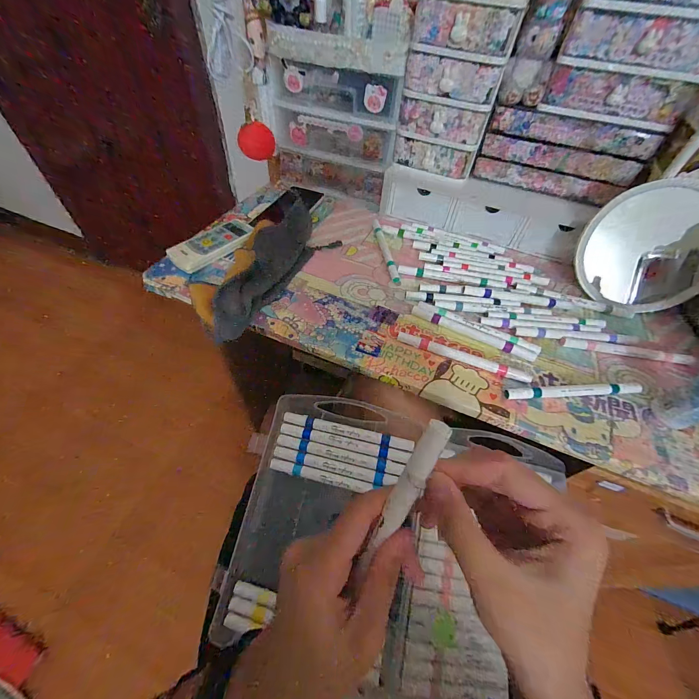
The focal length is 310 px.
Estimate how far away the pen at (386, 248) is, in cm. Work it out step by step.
Opposite edges: (374, 219), (398, 285)
Real size across the view ~ 11.4 cm
Apparent size = sqrt((398 - 374)**2 + (285 - 219)**2) = 70 px
Depth = focal length * real size / apparent size = 310 * 11.4 / 70 = 50.5 cm
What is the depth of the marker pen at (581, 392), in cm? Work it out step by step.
Opposite edges: (503, 394), (642, 388)
Real size across the view ~ 16.1 cm
Apparent size = sqrt((642 - 503)**2 + (394 - 388)**2) = 139 px
Depth = focal length * real size / apparent size = 310 * 16.1 / 139 = 35.9 cm
